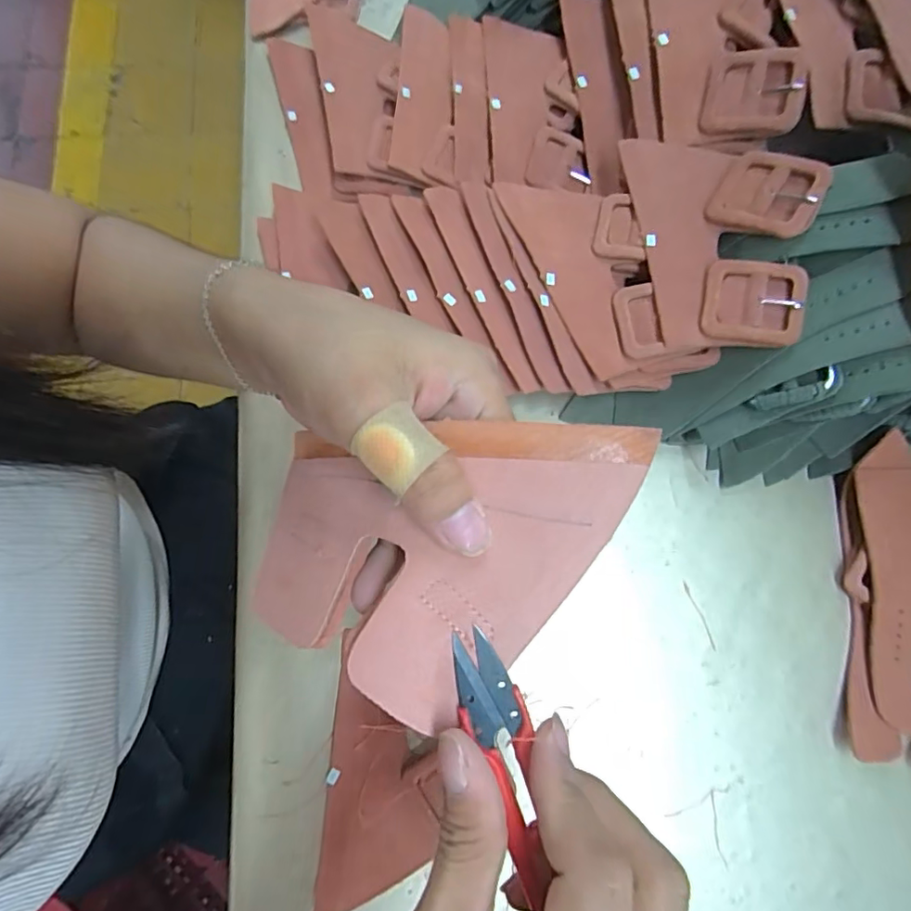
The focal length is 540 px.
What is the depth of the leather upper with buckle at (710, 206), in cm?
31.6
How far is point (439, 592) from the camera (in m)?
0.174
